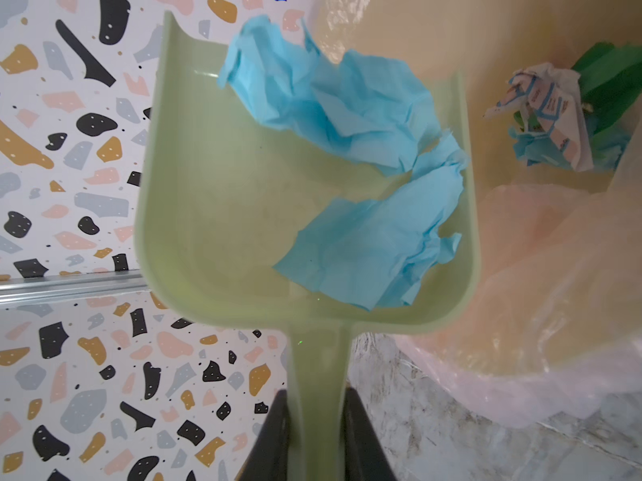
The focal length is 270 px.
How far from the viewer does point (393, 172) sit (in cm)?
11.8

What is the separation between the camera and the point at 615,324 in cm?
7.1

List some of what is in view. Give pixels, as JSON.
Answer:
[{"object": "dustpan", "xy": [225, 209]}]

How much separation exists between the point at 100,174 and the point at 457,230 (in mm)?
486

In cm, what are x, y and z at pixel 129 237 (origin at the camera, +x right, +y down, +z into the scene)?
(-35.3, -0.5, 48.9)

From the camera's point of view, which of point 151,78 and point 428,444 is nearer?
point 151,78

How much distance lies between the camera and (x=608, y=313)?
0.07m

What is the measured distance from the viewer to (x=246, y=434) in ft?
1.58

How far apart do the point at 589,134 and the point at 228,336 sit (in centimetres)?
60.9

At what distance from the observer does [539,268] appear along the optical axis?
98 mm

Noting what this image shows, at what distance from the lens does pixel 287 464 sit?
6.2 centimetres

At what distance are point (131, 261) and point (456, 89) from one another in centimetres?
60.5

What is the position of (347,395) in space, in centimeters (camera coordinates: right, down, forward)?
(0.8, 4.3, 7.8)

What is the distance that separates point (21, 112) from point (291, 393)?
45.2cm

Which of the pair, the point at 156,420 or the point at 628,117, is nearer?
the point at 628,117

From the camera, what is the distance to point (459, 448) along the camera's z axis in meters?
0.37

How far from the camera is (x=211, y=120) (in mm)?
114

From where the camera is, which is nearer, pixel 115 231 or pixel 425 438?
pixel 425 438
